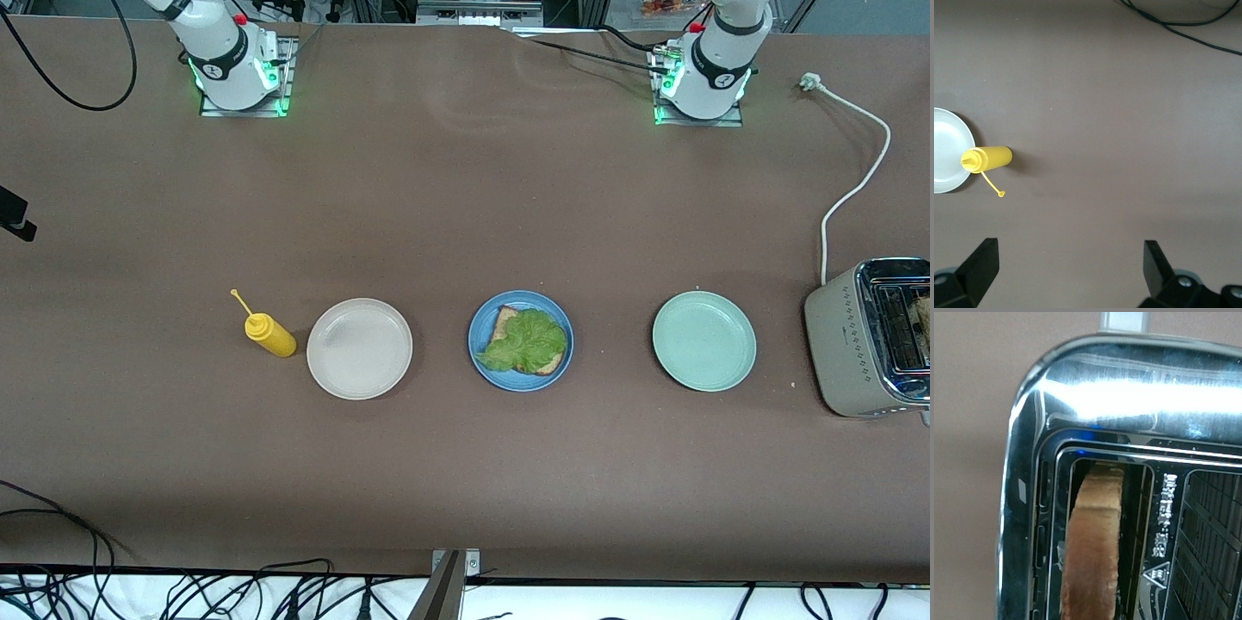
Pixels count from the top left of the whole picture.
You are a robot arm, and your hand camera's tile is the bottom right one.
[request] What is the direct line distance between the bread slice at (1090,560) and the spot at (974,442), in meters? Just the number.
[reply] 0.250
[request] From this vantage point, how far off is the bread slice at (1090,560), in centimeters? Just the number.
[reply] 11.9
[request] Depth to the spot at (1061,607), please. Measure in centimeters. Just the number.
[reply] 12.2
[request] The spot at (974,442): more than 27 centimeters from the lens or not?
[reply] yes
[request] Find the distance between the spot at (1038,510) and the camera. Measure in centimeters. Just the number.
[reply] 16.2
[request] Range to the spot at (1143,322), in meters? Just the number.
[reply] 0.195
